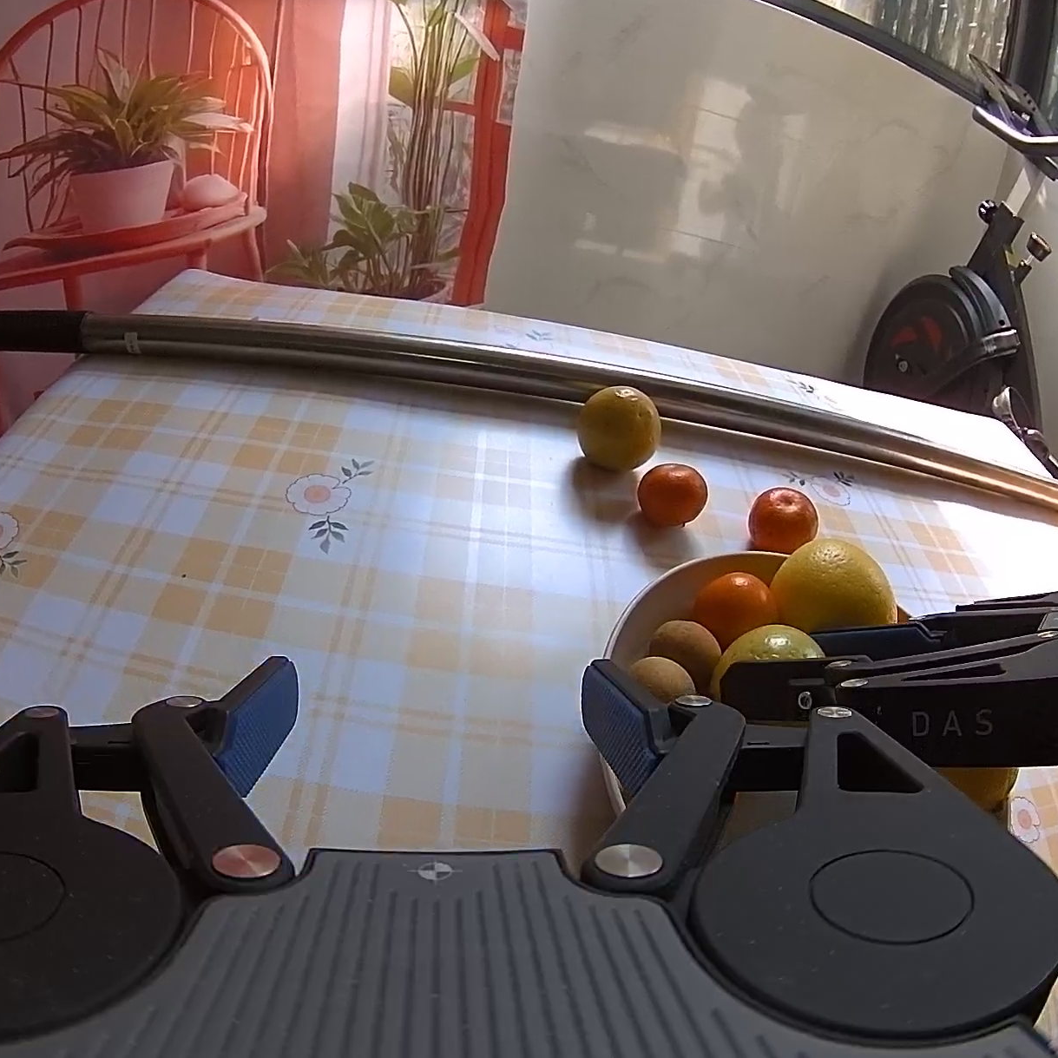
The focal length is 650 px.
Q1. Which half of the photo would you search to find the tangerine seen at [735, 601], left or right?
A1. right

Q2. Reading the picture upward from its lower edge, which comes last, the lemon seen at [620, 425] or the tangerine seen at [735, 601]?
A2. the lemon

